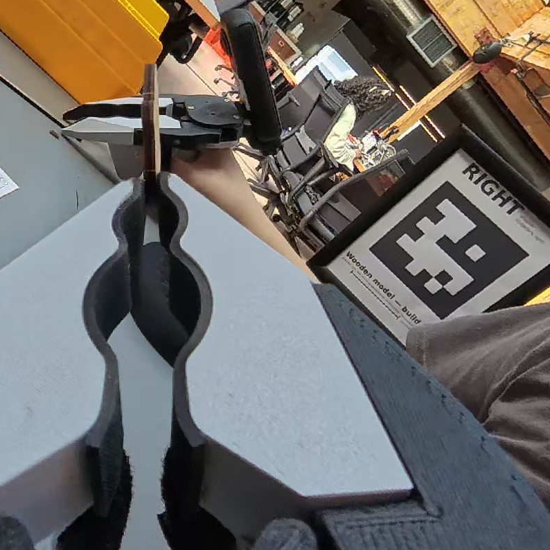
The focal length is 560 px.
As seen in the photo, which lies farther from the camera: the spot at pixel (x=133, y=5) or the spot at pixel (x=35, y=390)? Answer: The spot at pixel (x=133, y=5)
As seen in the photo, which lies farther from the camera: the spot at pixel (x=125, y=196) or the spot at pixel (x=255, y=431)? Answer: The spot at pixel (x=125, y=196)
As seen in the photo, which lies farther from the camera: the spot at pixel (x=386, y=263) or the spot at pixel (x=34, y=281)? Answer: The spot at pixel (x=386, y=263)
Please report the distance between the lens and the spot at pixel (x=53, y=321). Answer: 8.4 centimeters
